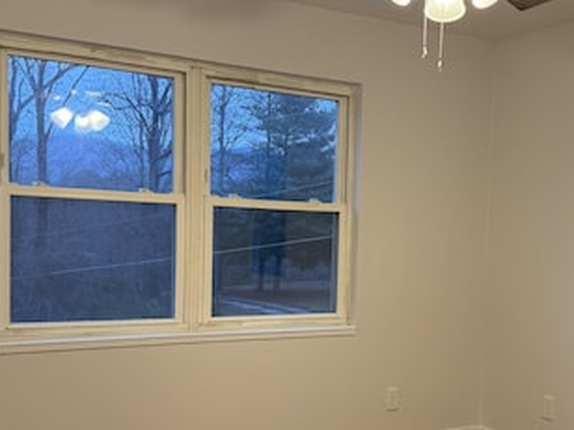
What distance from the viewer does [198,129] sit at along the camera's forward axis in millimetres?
3953

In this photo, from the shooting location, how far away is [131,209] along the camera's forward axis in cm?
384

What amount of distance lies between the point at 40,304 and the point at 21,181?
0.55 m

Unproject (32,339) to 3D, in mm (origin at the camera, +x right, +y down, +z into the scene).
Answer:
(-1111, 555, 3572)

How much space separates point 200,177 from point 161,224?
30 cm

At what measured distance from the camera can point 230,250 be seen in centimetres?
408

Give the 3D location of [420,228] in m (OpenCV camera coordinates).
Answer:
(0.76, 0.07, 4.46)

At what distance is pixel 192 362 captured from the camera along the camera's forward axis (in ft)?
12.6

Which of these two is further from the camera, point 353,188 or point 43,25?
point 353,188

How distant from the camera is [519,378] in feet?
14.4

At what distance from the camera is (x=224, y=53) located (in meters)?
3.96

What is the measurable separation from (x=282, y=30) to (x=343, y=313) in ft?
4.95

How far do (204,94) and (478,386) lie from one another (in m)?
2.33

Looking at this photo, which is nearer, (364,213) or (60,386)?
(60,386)

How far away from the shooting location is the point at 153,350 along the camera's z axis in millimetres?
3765

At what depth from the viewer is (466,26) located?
4.39 metres

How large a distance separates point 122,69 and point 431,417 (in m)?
2.52

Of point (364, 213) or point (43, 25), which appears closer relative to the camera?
point (43, 25)

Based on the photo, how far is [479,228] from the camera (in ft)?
15.3

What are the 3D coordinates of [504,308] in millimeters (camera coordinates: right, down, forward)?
(1269, 542, 4509)

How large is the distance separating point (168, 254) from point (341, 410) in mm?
1262
